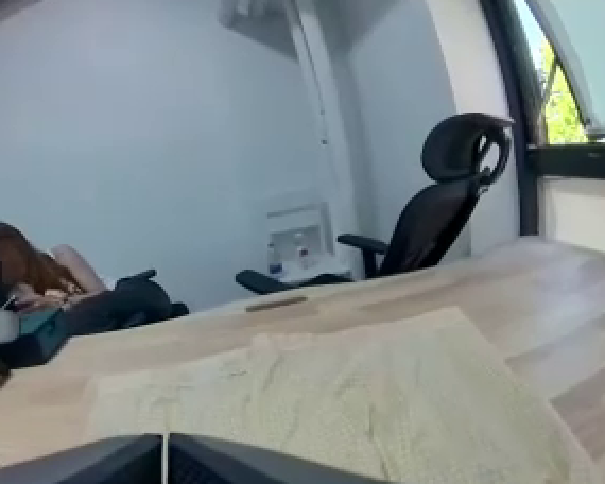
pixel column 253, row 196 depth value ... 2.0 metres
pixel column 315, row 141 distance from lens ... 2.0 metres
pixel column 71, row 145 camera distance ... 1.6 metres
